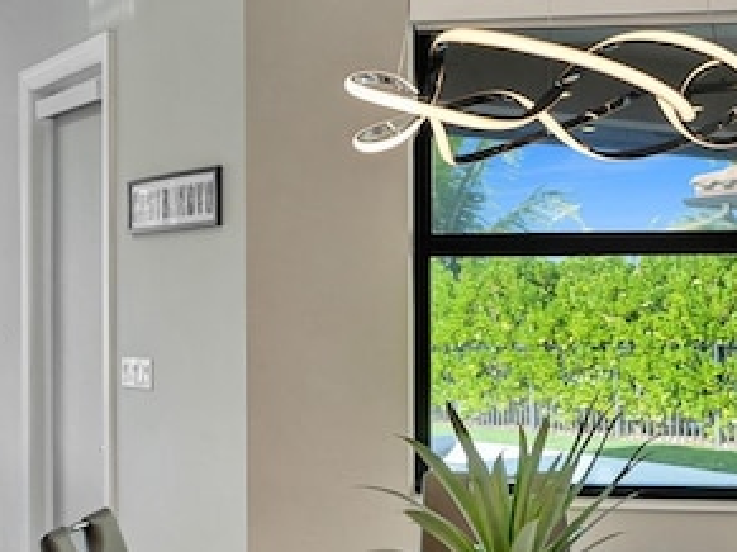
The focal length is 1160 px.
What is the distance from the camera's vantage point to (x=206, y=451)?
12.5 feet

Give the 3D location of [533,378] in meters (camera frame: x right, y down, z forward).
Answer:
(0.50, 0.31, 3.44)

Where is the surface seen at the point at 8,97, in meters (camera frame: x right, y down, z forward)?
(-1.58, -0.79, 5.37)

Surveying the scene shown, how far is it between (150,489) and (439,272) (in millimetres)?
1391

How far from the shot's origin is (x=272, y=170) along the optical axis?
11.8 feet

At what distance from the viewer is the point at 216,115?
3.77 m

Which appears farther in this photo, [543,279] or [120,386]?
[120,386]

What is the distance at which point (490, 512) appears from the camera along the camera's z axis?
1.98 metres

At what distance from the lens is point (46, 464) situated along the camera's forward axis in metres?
5.05

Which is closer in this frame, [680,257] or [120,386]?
[680,257]

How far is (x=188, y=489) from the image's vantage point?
3900 millimetres

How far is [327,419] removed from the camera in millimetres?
3517

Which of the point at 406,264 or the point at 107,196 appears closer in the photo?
the point at 406,264

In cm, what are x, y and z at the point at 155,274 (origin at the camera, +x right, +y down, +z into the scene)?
(-73, 0, 413)

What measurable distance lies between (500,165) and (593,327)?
568 mm

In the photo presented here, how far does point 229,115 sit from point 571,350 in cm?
130

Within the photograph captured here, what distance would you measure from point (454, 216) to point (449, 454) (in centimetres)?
73

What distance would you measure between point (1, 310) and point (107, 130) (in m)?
1.44

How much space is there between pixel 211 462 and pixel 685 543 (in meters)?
1.52

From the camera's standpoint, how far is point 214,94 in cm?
379

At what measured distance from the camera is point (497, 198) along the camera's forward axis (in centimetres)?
349
